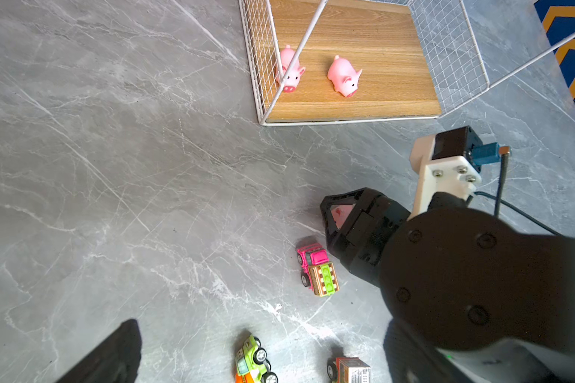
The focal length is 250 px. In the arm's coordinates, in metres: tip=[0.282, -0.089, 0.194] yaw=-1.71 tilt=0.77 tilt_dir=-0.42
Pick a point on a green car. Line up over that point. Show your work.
Green car: pixel (257, 380)
Going straight down, the gripper lands at: (216, 289)
Offset right in the image ~ 0.038 m
Offset up in the image ~ -0.072 m
Image right, in the arm's axes = (cos(yaw), sin(yaw)) = (cos(-1.71), sin(-1.71)) = (-0.139, -0.990)
Image up, in the arm's axes = (-sin(yaw), cos(yaw)) = (0.990, -0.139)
Move = offset right * image right + offset up * image up = 0.038 * (-0.139, -0.990) + (-0.072) * (0.990, -0.139) = (-0.077, -0.028) m
New position = tip + move = (0.282, -0.089) + (-0.077, -0.028) = (0.205, -0.117) m
Length of the move = sqrt((-0.077)**2 + (-0.028)**2) = 0.082 m
Lined up already (within 0.02 m)? 0.082 >= 0.02, so no
